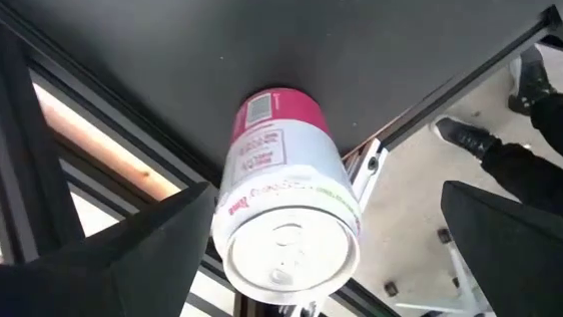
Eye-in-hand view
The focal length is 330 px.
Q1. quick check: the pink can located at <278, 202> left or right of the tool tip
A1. Left

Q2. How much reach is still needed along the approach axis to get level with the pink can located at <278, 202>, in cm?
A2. 1.8 centimeters

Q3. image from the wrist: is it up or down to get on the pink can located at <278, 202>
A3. Down

